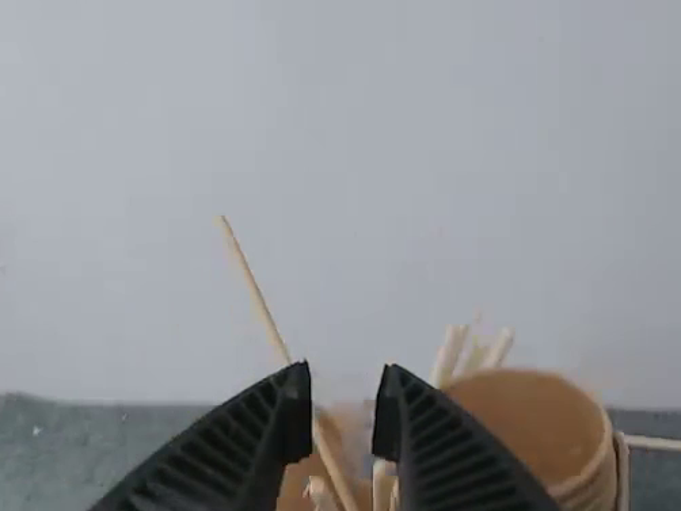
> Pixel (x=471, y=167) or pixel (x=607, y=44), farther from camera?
pixel (x=471, y=167)
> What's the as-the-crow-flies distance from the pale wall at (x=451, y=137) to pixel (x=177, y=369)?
approx. 14.3 inches
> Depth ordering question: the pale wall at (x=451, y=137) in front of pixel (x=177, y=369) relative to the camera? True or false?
true
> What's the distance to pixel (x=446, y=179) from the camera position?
approx. 17.0 inches
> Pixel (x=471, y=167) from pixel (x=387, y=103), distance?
approx. 2.9 inches
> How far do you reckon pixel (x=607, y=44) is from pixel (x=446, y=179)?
approx. 5.2 inches
